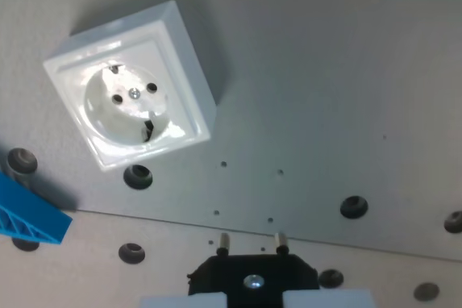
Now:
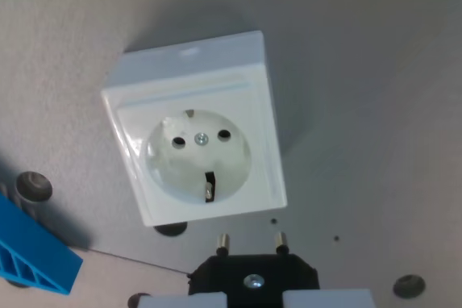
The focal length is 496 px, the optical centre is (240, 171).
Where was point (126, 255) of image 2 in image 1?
[108, 211]
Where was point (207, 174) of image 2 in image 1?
[146, 122]
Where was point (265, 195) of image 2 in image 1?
[188, 129]
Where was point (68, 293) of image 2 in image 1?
[59, 242]
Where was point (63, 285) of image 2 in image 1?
[55, 237]
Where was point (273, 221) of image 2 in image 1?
[223, 164]
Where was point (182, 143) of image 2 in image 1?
[120, 99]
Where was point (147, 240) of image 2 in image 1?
[123, 195]
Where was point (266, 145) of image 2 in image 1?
[179, 87]
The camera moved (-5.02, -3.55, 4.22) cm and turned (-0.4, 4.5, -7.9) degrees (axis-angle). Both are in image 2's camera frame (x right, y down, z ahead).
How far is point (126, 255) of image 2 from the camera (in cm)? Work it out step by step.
Same point in image 1: (108, 211)
Lens distortion: small
Without the rotation = (108, 211) rotated by (0.4, -4.5, 7.9) degrees = (61, 187)
Parallax in y = 187 − 255 = -68 px
Pixels from centre = 187 − 171 = 16 px
Depth = (focal length × move down − pixels from centre × move ahead) ÷ parallax = (496 × (-3.55) − 16 × 4.22) ÷ (-68) = (-1760.8 − 67.52) ÷ (-68) = -1828.32 ÷ (-68) = 26.9 cm
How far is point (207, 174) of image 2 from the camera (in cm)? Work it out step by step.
Same point in image 1: (146, 122)
Lens distortion: small
Without the rotation = (146, 122) rotated by (0.4, -4.5, 7.9) degrees = (113, 102)
Parallax in x = 113 − 207 = -94 px
Pixels from centre = 113 − 240 = -127 px
Depth = (focal length × move right − pixels from centre × move ahead) ÷ parallax = (496 × (-5.02) − (-127) × 4.22) ÷ (-94) = (-2489.92 − (-535.94)) ÷ (-94) = -1953.98 ÷ (-94) = 20.8 cm
